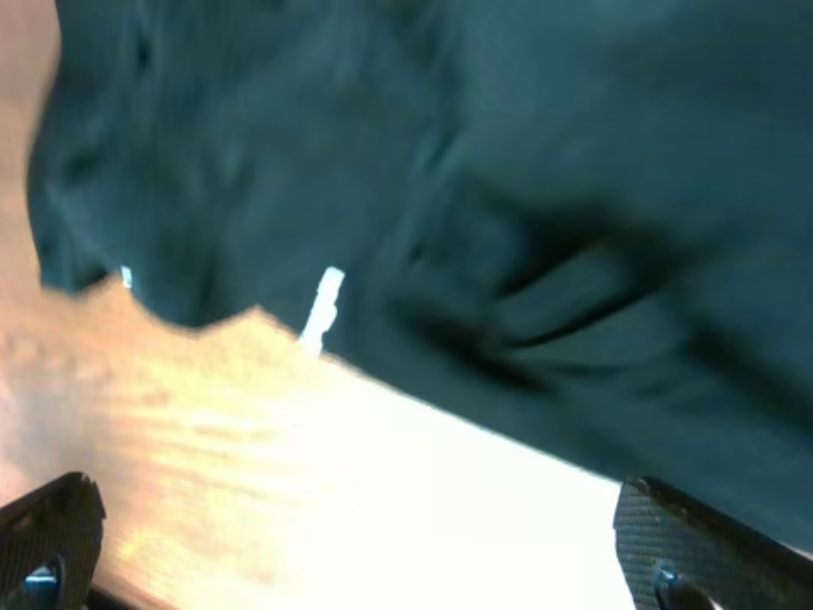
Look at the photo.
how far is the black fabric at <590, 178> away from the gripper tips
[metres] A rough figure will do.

0.14 metres

